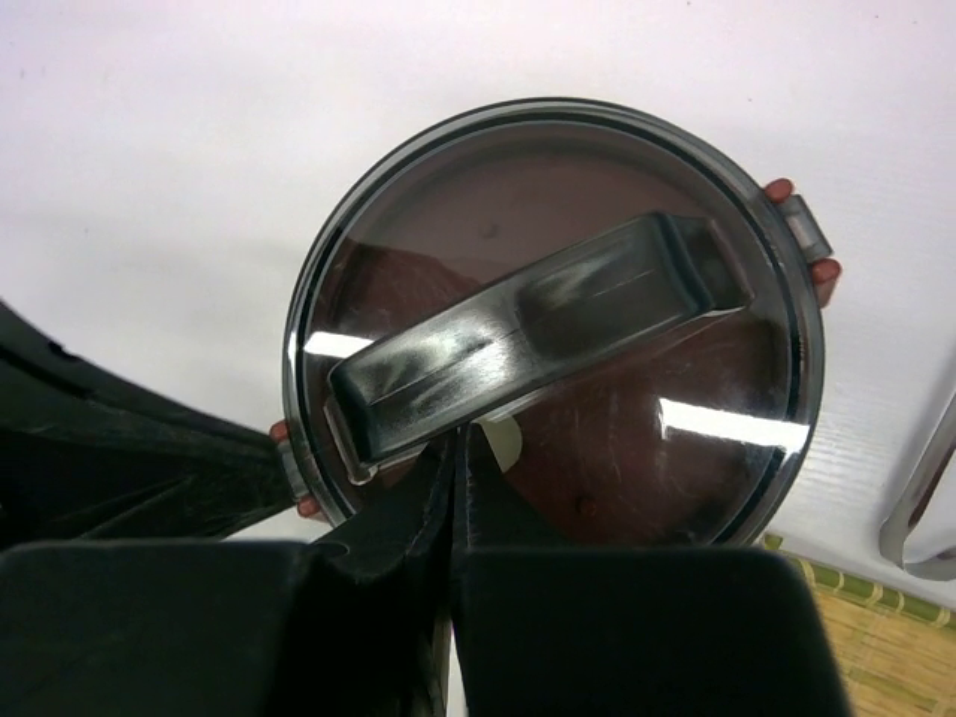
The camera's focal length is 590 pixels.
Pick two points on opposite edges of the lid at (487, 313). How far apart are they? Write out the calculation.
Physical size ≈ 15.0 cm
Endpoints: (294, 297), (822, 341)
Apparent size = √((822 − 294)² + (341 − 297)²) = 530 px
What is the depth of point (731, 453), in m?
0.16
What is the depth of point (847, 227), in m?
0.30
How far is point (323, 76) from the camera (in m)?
0.38
